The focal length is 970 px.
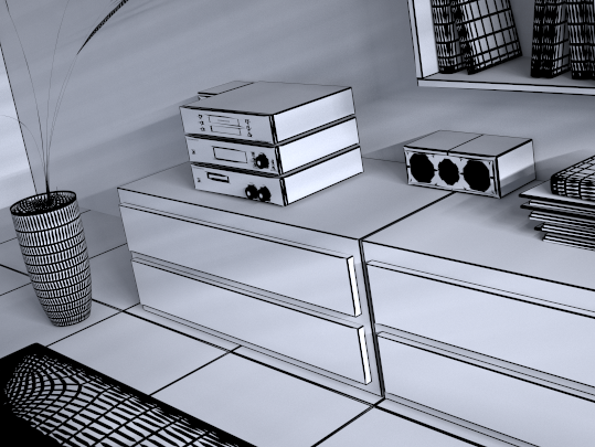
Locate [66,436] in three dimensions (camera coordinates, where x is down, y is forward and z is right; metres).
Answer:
(0.33, 1.56, -0.36)

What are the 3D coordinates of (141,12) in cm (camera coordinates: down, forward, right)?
(-83, 382, -61)

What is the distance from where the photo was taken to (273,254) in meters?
2.70

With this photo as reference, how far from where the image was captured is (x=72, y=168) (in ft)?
15.4

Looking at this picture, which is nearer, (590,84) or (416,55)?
(590,84)

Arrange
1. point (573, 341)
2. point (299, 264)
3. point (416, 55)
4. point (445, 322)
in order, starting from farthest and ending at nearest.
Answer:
point (299, 264) > point (416, 55) > point (445, 322) > point (573, 341)

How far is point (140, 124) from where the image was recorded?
4.10 meters

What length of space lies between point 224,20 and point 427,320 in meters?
1.58

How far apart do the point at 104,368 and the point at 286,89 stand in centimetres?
102

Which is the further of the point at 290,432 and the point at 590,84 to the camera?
the point at 290,432

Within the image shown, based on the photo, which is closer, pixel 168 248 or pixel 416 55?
pixel 416 55

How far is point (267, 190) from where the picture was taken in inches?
110

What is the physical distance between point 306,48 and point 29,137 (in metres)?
2.21

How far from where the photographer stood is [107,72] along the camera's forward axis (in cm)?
415

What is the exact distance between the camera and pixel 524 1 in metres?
2.48

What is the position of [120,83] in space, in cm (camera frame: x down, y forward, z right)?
(-59, 411, -74)

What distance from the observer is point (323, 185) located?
113 inches

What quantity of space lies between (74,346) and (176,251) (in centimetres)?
49

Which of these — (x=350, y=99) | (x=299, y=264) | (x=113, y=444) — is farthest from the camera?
(x=350, y=99)

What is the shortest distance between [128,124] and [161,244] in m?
1.18

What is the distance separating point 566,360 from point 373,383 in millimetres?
678

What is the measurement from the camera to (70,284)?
3.30 metres

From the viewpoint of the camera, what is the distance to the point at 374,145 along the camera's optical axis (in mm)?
3099
